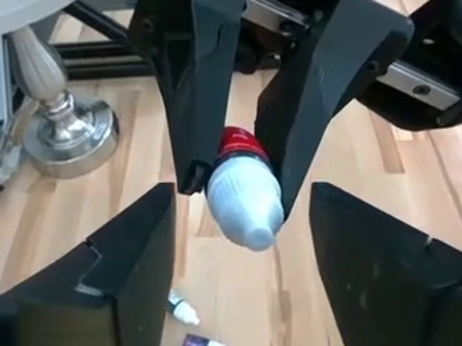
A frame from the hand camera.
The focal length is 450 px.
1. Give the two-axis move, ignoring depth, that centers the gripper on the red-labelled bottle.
3 millimetres left, then 7 millimetres up
